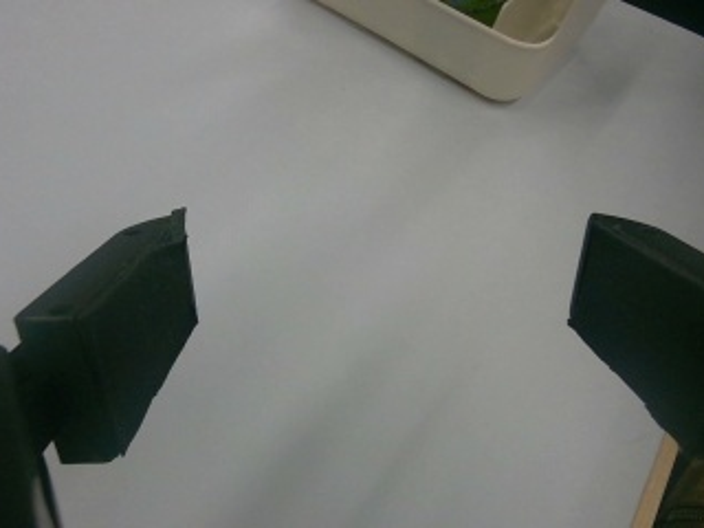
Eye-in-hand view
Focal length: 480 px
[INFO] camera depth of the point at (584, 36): 15.5 in
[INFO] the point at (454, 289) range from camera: 9.6 in
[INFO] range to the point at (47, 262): 8.9 in
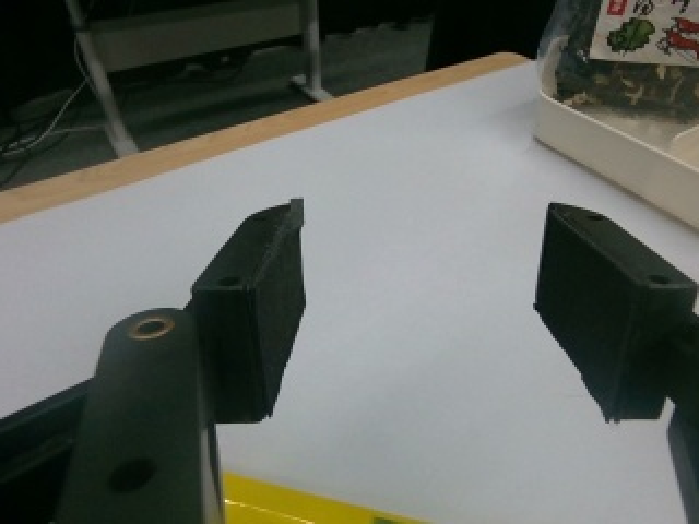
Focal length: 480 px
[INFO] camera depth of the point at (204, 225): 14.5 in
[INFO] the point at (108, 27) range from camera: 59.4 in
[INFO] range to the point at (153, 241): 14.0 in
